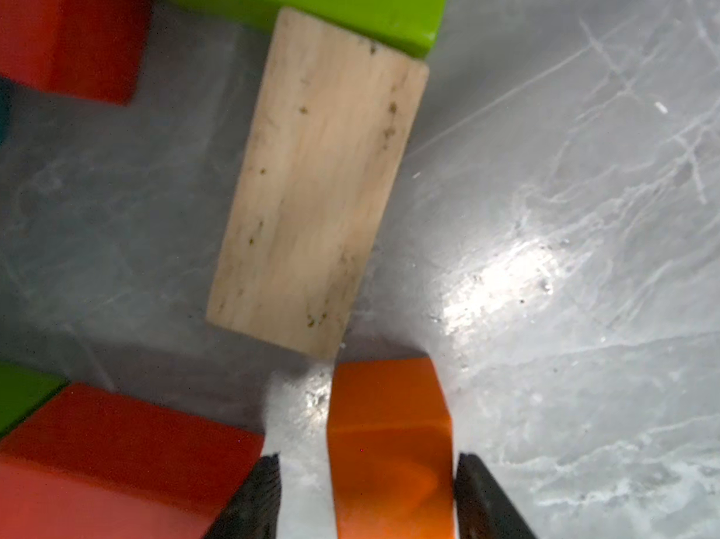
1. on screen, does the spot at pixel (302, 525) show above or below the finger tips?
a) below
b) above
a
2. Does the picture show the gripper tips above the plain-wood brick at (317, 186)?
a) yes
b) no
b
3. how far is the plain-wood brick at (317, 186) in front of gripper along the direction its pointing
11 mm.
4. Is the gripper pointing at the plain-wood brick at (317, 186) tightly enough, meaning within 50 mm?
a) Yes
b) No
b
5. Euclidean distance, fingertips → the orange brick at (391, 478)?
7 mm.
